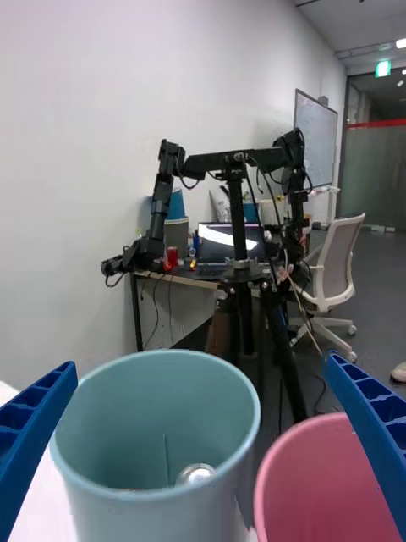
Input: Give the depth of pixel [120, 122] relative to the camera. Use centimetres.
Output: 172cm
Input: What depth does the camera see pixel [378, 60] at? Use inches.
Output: 214in
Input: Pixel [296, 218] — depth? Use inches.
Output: 32in
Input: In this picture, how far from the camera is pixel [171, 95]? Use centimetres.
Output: 203cm
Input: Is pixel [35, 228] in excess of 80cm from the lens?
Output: Yep
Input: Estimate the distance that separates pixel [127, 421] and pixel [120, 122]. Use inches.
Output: 67in
